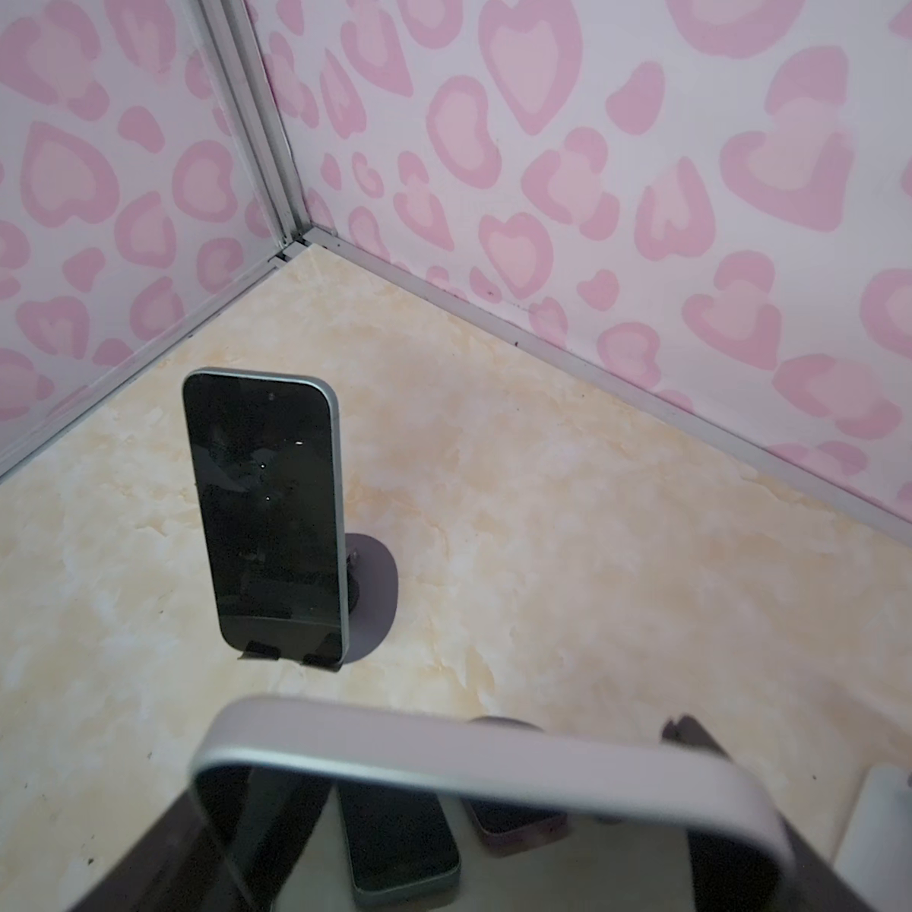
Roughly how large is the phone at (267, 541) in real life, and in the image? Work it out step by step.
Actual size ≈ 14.5 cm
Edges: (258, 373), (274, 658)
Size in pixels = √((274 - 258)² + (658 - 373)²) = 285 px
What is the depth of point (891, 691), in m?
0.289
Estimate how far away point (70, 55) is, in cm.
38.5
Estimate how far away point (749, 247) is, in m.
0.311
